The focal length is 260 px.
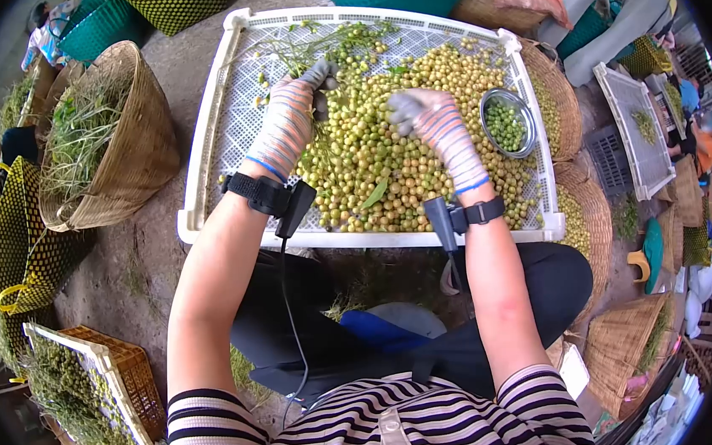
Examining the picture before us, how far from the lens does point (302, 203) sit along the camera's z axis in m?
0.30

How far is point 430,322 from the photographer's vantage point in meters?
0.56

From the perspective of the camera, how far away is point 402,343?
55.3 centimetres

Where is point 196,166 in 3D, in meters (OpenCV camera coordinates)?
(-0.314, -0.111, 0.435)

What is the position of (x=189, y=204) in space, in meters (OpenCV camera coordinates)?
(-0.316, -0.034, 0.421)

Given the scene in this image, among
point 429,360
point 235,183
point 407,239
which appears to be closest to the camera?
point 235,183

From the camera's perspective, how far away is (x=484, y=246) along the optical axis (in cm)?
29.9

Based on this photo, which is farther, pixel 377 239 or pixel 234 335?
pixel 377 239

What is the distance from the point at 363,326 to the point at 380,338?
49mm

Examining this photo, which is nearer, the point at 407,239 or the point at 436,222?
the point at 436,222

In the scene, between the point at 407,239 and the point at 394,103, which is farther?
the point at 407,239

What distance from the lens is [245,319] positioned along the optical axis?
29.6cm

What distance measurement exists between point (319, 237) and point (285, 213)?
0.15m

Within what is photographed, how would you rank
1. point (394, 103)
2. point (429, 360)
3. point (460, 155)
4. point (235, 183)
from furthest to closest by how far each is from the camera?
1. point (429, 360)
2. point (394, 103)
3. point (460, 155)
4. point (235, 183)

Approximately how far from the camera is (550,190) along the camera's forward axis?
0.50 meters

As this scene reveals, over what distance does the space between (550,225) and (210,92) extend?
0.85 metres

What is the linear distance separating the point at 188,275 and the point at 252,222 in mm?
87

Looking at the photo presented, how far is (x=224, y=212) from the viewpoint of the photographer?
0.773ft

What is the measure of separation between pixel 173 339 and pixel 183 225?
0.28 metres

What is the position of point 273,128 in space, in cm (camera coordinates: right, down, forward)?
(-8.6, -9.9, 25.2)

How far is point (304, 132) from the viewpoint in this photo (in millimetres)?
276

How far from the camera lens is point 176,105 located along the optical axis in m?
0.78

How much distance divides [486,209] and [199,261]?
0.32m
